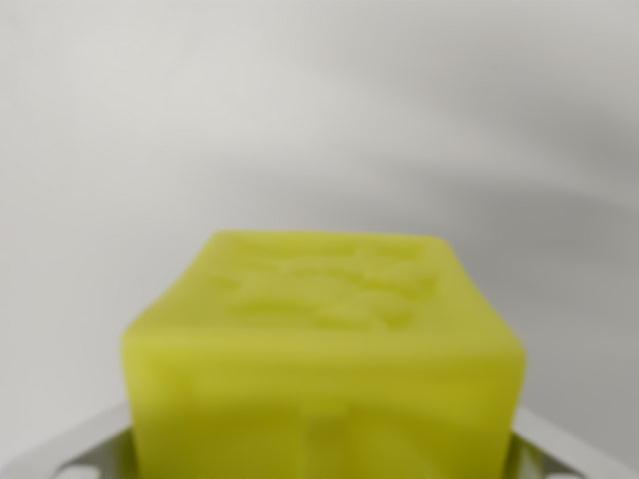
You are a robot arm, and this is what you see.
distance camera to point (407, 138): 25 centimetres.
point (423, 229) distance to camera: 27 centimetres.
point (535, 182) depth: 26 centimetres.
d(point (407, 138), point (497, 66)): 5 centimetres.
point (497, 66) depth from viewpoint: 24 centimetres.
